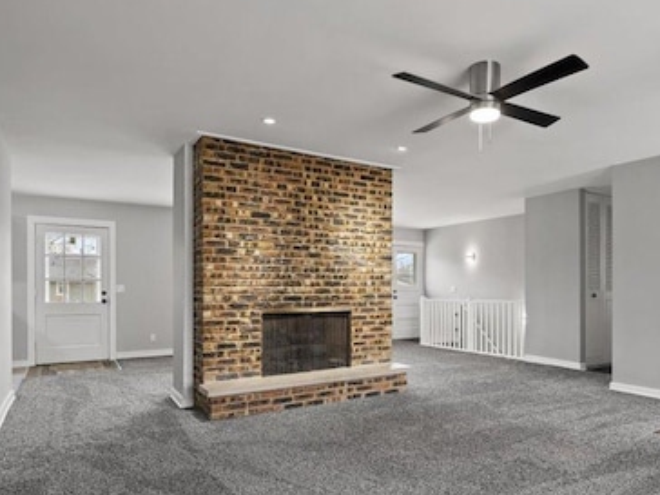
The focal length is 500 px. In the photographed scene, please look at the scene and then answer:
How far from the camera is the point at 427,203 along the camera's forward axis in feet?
25.3

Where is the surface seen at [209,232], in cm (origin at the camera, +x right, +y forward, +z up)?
(-100, 448, 10)

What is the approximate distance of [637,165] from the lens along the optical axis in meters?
4.98

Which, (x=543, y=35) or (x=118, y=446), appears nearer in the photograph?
(x=543, y=35)

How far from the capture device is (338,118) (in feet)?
13.2

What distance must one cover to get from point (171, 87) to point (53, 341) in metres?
5.33

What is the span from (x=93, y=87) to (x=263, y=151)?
60.6 inches

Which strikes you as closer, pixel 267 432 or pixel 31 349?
pixel 267 432

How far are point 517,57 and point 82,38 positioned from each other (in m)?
2.37

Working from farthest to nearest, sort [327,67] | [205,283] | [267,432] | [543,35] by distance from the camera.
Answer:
[205,283] → [267,432] → [327,67] → [543,35]

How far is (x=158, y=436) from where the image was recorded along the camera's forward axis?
3.71 metres

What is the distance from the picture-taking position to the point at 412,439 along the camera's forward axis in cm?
342

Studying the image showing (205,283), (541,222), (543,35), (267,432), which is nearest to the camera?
(543,35)

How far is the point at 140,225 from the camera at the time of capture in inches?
318

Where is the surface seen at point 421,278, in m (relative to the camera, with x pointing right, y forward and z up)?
(2.01, 10.64, -0.69)

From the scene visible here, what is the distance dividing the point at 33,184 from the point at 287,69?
4.90 meters

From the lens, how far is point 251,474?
2.87m

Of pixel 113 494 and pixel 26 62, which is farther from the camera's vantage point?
pixel 26 62

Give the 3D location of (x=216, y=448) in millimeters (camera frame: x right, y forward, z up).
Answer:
(-743, 3363, -1359)

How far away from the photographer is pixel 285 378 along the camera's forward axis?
463cm

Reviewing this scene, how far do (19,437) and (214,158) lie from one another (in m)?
2.60

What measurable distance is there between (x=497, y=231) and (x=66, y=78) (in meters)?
7.33

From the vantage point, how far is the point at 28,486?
9.20 ft
